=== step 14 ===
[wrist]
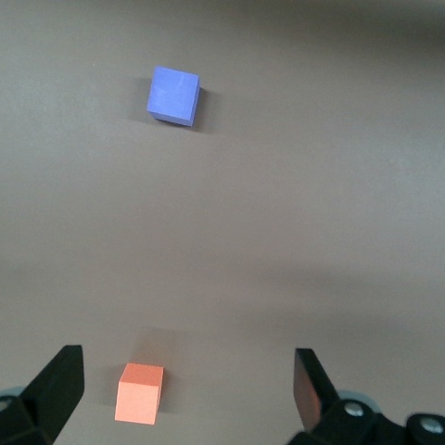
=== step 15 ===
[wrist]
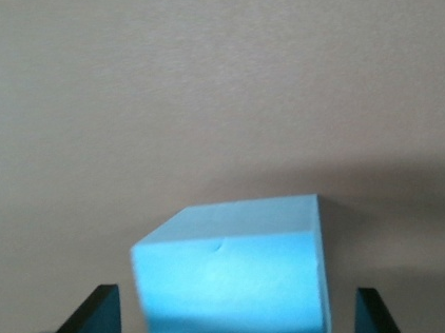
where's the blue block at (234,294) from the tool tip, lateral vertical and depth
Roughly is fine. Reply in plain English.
From the current fingertip position, the blue block at (234,294) is reached by moving 0.00 meters left, 0.02 meters up and 0.03 meters back.
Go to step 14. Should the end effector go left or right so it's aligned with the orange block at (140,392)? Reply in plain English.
Relative to the gripper, the orange block at (140,392) is on the left.
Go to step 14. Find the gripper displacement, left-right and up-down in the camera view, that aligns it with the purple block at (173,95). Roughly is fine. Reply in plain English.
The in-plane displacement between the gripper axis and the purple block at (173,95) amounts to 0.04 meters left and 0.19 meters up.
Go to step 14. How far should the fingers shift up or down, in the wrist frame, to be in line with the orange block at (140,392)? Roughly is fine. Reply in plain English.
The gripper's vertical error to the orange block at (140,392), expressed in its own frame, is 0.23 meters down.
